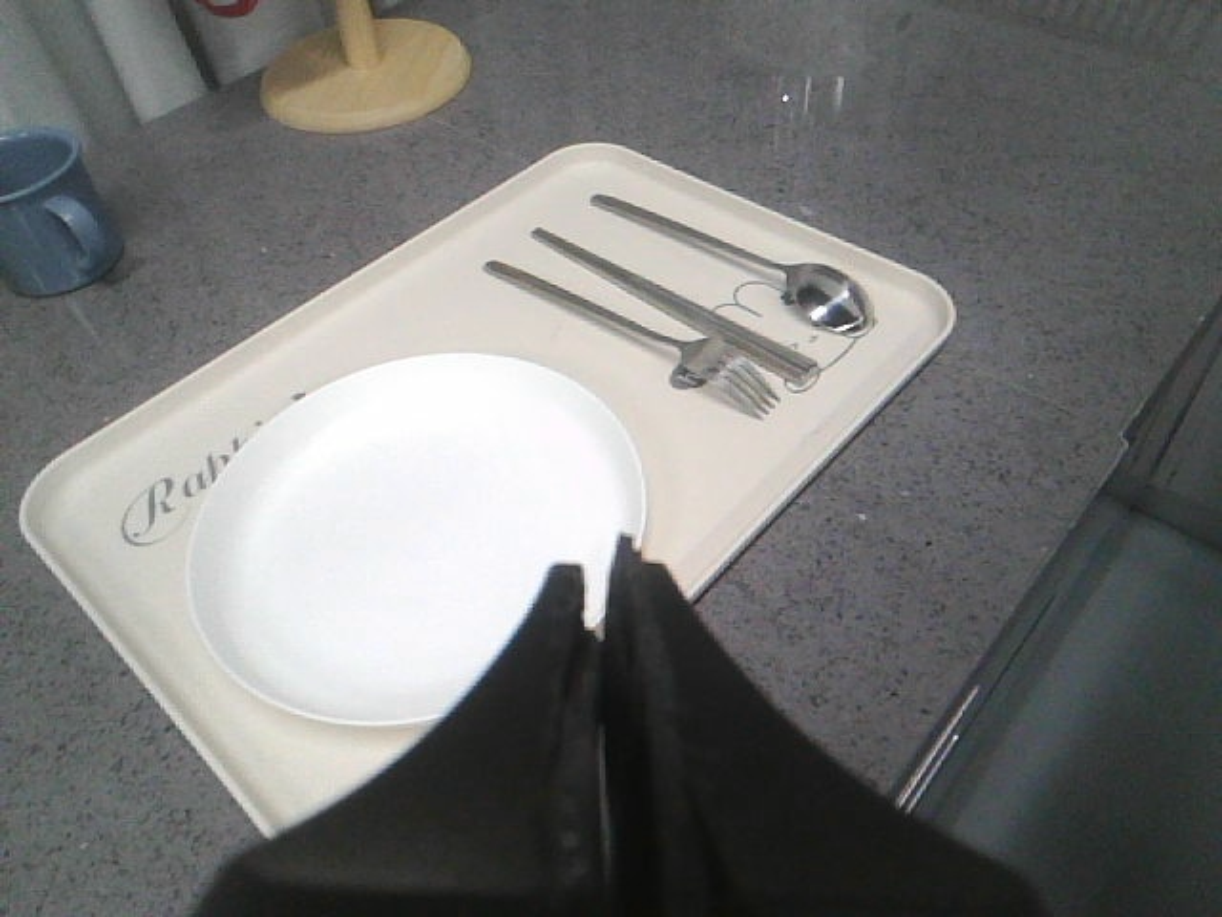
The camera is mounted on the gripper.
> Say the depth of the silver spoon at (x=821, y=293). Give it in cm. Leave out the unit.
47.3
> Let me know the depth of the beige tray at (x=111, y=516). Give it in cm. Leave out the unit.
41.9
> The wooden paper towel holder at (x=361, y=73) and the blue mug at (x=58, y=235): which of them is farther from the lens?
wooden paper towel holder
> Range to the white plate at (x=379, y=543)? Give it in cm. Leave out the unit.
39.5
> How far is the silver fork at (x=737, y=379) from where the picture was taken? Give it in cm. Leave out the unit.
43.8
